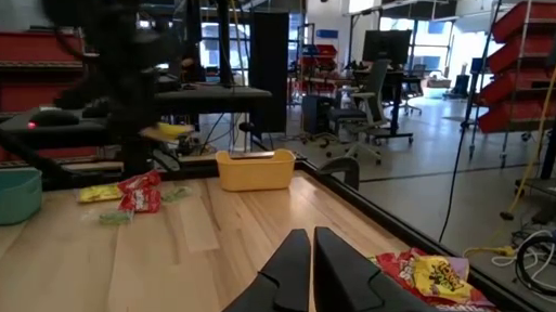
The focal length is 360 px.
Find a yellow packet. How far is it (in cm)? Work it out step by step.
Position in the image: (104, 192)
Edges: (79, 195), (121, 191)
Size in the image = sqrt((121 - 79)**2 + (195 - 191)**2) = 42 px
True size ~ 7.4 cm
Depth = focal length * true size / size in the image = 360 * 7.4 / 42 = 63.4 cm
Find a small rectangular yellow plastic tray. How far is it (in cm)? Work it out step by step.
Position in the image: (246, 173)
Edges: (219, 171), (293, 169)
Size in the image = sqrt((293 - 219)**2 + (171 - 169)**2) = 74 px
True size ~ 14.0 cm
Depth = focal length * true size / size in the image = 360 * 14.0 / 74 = 68.1 cm
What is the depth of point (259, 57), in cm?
349.6
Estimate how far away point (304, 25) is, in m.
4.802
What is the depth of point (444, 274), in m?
0.378
